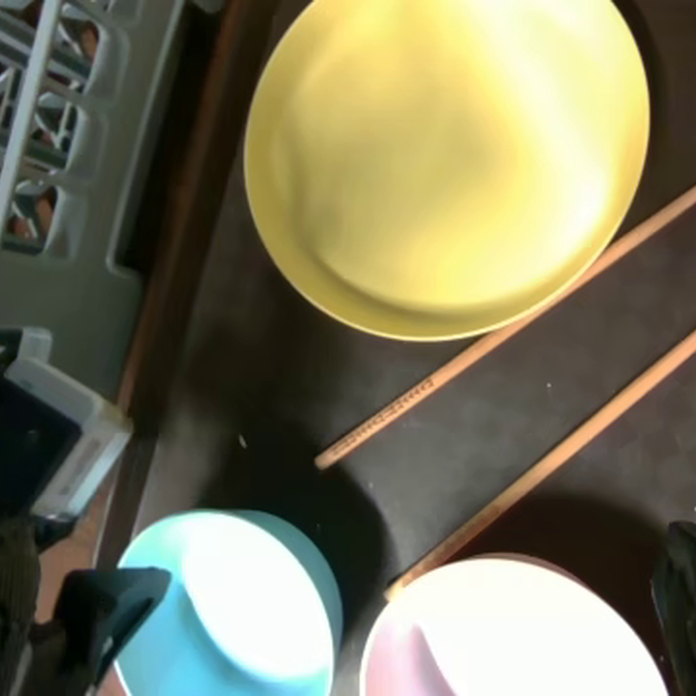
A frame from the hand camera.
**Question:** In gripper-forward terms, how far away is the wooden chopstick seen at column 667, row 364 from the tips (millimetres)?
**Answer:** 168

**Question:** Is the dark brown tray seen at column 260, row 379 beyond where the jaws end up after a 100 millimeters advance along their pointing direction? Yes or no?
**Answer:** Yes.

**Question:** L/R offset to the wooden chopstick seen at column 667, row 364 from the tips (millimetres)?
**Answer:** 139 to the right

**Question:** Where's the dark brown tray relative to the claw, left or right?
**Answer:** left

